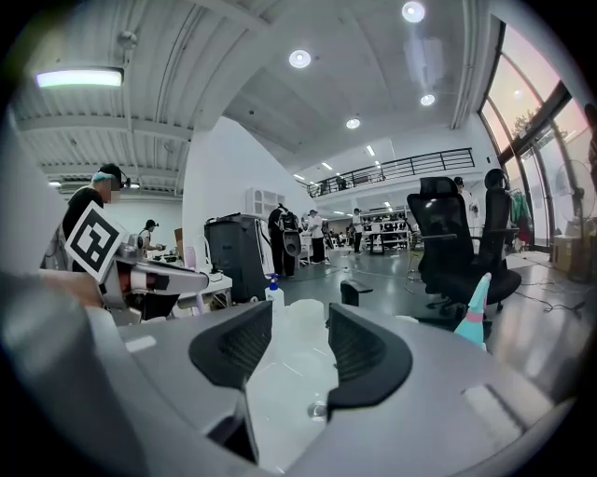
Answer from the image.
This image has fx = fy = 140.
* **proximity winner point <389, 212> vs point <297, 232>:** Point <297, 232>.
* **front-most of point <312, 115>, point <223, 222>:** Point <223, 222>.
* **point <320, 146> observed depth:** 5.78 m.
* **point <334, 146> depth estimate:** 5.52 m.
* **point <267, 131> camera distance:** 5.24 m.
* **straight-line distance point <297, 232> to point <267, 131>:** 5.49 m.
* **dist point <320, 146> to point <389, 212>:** 4.18 m.
